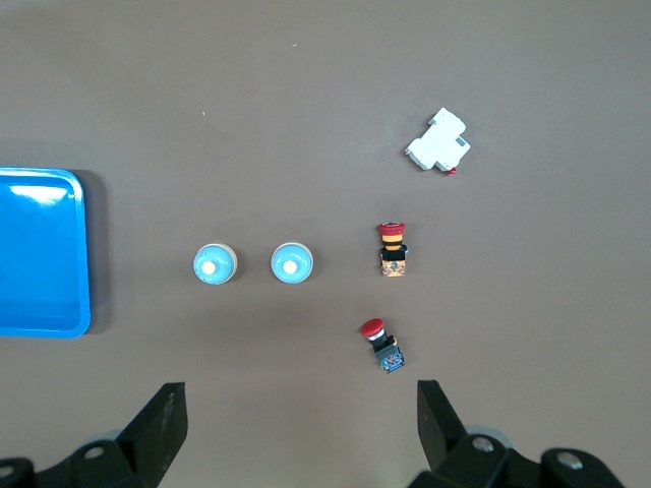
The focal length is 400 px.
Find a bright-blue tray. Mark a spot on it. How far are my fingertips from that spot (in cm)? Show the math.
Where the fingertips would meet: at (302, 388), depth ≈ 16.4 cm
Bright-blue tray: at (44, 256), depth ≈ 62.2 cm
Forward = object depth - fingertip depth = 62.2 - 16.4 = 45.8 cm
Right of the fingertips ≈ -44.2 cm
Down from the fingertips ≈ -4.2 cm
Distance = √(forward² + right² + down²) = √(45.8² + (-44.2)² + (-4.2)²) = 63.8 cm
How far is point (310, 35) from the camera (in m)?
0.563
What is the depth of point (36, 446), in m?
0.680
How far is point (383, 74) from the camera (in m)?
0.567
